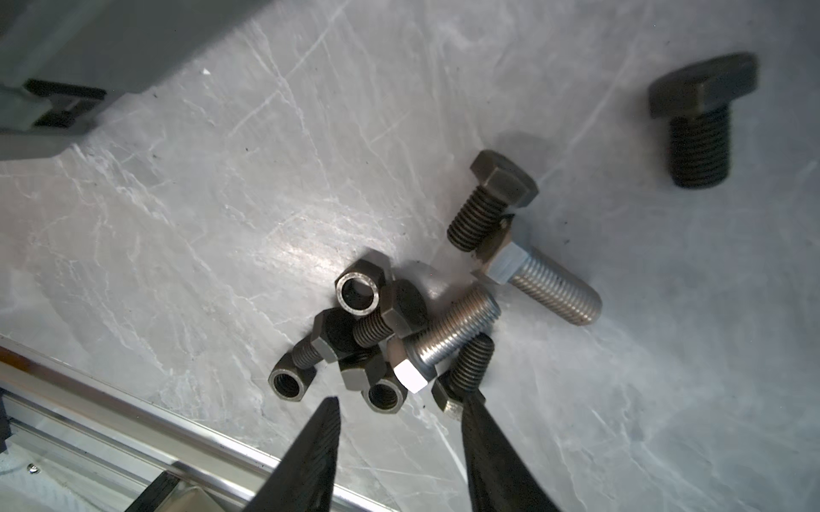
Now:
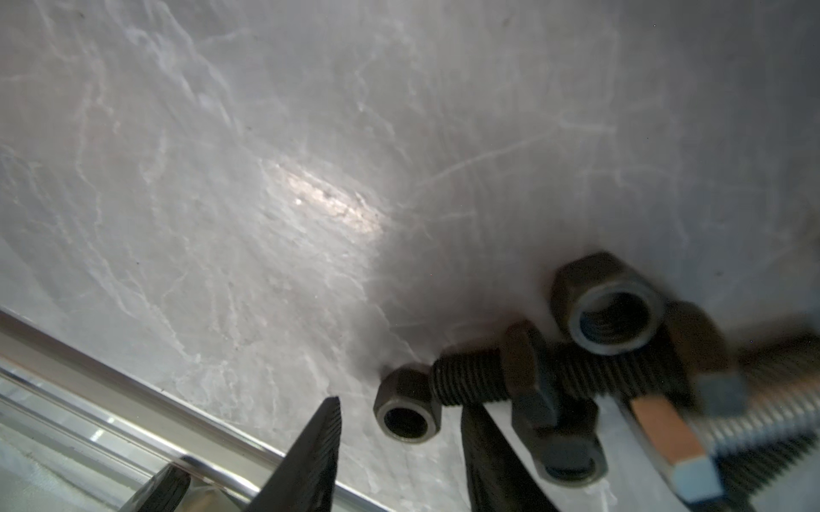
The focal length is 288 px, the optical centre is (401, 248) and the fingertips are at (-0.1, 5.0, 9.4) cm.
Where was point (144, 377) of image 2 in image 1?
[140, 394]
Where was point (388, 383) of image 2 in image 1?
[278, 363]
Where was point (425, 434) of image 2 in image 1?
[299, 392]
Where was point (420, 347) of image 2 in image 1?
[292, 336]
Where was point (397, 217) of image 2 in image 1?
[258, 258]
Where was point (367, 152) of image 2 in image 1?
[234, 227]
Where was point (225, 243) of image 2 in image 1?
[175, 289]
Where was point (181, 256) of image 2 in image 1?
[153, 302]
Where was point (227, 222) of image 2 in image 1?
[175, 276]
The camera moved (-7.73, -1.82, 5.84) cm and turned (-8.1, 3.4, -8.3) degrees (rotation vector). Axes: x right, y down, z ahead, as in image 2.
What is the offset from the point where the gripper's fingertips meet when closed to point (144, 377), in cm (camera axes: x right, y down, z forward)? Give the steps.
Match in image 1: (140, 394)
Lens distortion: small
Without the rotation = (140, 394) rotated by (8.1, -3.4, 8.3) degrees = (106, 313)
Disparity in y = 313 - 377 = -64 px
Pixels from centre = 313 - 248 = 65 px
Depth = (focal length * move down - pixels from centre * move ahead) / disparity = (288 * (-1.82) - 65 * 5.84) / (-64) = (-524.16 - 379.6) / (-64) = -903.76 / (-64) = 14.1 cm
Right of the camera ≈ -12.6 cm
Down from the camera ≈ 5.9 cm
Offset = (right, down, depth) - fingertips = (-12.6, 5.9, 14.1) - (-0.1, 5.0, 9.4) = (-12.5, 0.9, 4.7) cm
Would the fingertips close on that exact spot? no
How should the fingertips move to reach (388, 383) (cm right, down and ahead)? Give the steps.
Match in image 1: (278, 363)
Lens distortion: small
Without the rotation = (278, 363) rotated by (8.1, -3.4, 8.3) degrees = (250, 301)
Disparity in x = 250 - 388 = -138 px
Pixels from centre = 250 - 401 = -151 px
Depth = (focal length * move right - pixels from centre * move ahead) / disparity = (288 * (-7.73) - (-151) * 5.84) / (-138) = (-2226.24 - (-881.84)) / (-138) = -1344.4 / (-138) = 9.7 cm
Right of the camera ≈ -0.4 cm
Down from the camera ≈ 4.3 cm
Offset = (right, down, depth) - fingertips = (-0.4, 4.3, 9.7) - (-0.1, 5.0, 9.4) = (-0.3, -0.7, 0.3) cm
Would the fingertips close on that exact spot? maybe
